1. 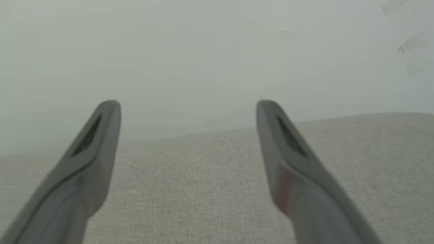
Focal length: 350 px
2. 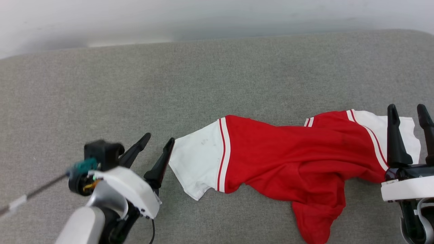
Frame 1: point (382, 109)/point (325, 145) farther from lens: Point (382, 109).
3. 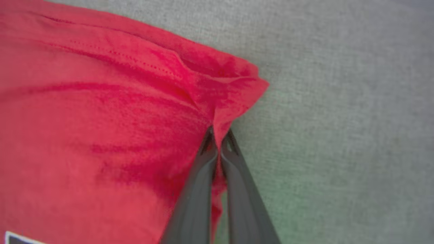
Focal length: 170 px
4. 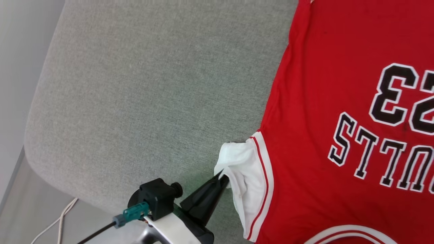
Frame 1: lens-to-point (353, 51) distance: 60 centimetres.
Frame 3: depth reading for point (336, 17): 10 centimetres.
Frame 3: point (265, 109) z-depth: 10 centimetres.
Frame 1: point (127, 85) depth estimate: 61 centimetres.
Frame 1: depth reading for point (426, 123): 44 centimetres.
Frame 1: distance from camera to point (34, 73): 59 centimetres.
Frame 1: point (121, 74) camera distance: 60 centimetres.
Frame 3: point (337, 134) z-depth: 10 centimetres.
